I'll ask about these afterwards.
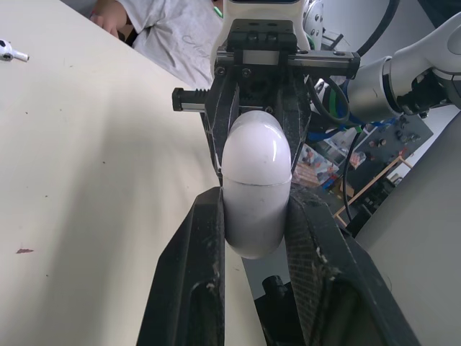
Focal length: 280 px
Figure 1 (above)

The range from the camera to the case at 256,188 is 0.081 meters.
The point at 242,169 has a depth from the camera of 0.083 meters.
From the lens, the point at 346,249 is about 0.064 meters away.
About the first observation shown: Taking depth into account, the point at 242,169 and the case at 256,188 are 0.007 meters apart.
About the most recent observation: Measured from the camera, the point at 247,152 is 0.083 meters away.
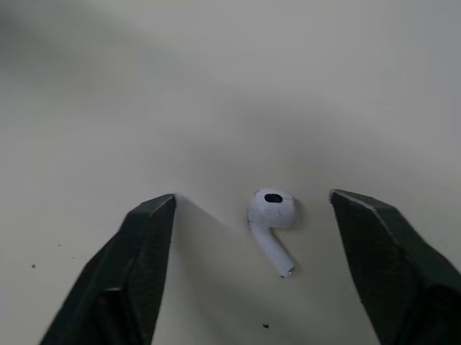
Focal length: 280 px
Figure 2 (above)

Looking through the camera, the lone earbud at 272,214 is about 0.099 meters away.
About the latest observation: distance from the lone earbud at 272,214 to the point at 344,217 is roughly 0.024 meters
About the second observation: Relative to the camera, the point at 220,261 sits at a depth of 0.099 meters.
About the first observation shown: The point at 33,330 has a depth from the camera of 0.128 meters.
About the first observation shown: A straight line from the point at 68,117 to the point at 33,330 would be 0.188 meters long.
